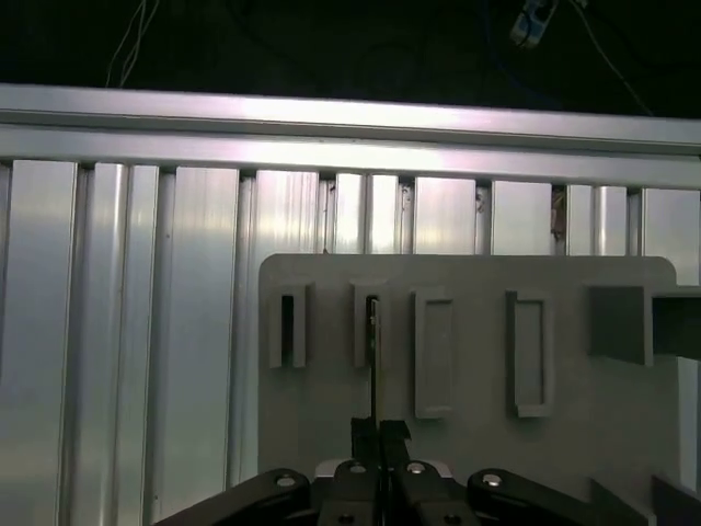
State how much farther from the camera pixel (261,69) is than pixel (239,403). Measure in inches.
33.1
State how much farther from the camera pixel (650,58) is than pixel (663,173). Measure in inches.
34.1
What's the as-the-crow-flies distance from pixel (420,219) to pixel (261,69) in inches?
38.8
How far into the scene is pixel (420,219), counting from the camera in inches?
8.6
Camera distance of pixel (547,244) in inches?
8.7
